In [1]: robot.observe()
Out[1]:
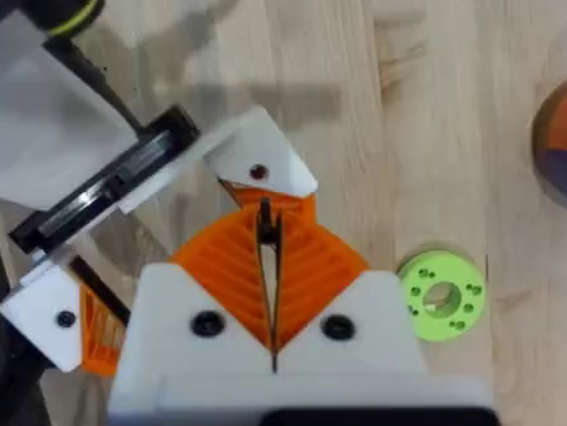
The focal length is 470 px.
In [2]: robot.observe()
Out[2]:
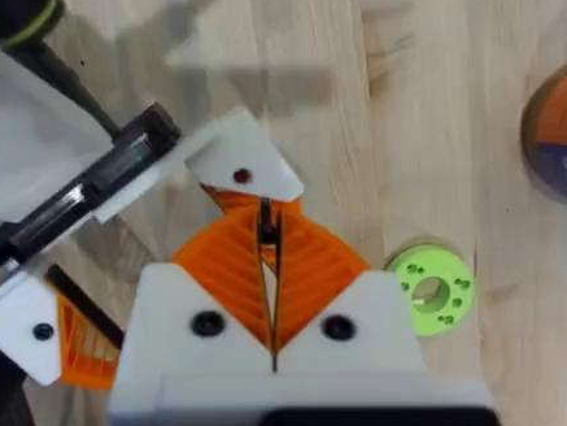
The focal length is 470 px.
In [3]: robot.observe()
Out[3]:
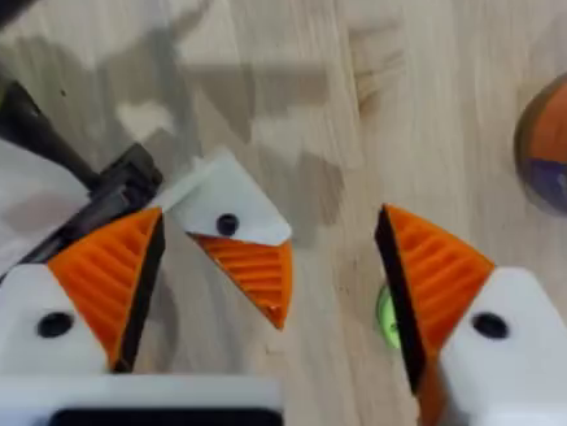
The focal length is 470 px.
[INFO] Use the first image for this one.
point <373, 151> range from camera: 44 centimeters
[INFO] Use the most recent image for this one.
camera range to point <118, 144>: 38 centimeters
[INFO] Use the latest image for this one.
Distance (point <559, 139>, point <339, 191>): 18 centimeters
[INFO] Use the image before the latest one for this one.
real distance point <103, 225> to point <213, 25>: 19 centimeters
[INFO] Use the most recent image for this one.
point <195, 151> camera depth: 39 centimeters
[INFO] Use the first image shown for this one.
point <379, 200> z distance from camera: 45 centimeters
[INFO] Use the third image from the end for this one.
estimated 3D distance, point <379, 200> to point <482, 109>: 12 centimeters
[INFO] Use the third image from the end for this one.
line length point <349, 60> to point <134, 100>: 19 centimeters
